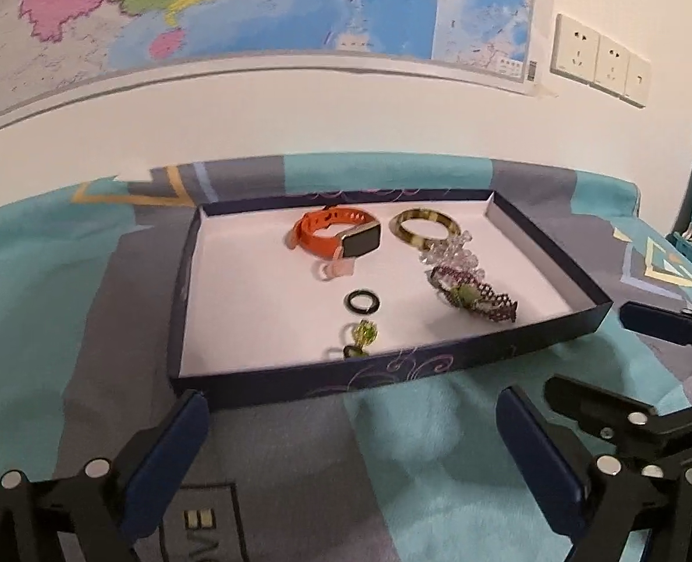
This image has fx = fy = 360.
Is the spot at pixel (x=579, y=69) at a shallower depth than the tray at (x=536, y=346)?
no
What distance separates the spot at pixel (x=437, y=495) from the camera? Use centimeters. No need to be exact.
roughly 14 cm
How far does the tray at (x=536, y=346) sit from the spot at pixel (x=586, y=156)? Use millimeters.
roughly 418 mm
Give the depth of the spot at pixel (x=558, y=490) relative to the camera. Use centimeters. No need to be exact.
roughly 6 cm
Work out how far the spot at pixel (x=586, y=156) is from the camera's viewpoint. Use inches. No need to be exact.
roughly 18 in
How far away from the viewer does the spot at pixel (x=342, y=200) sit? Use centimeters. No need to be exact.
roughly 32 cm
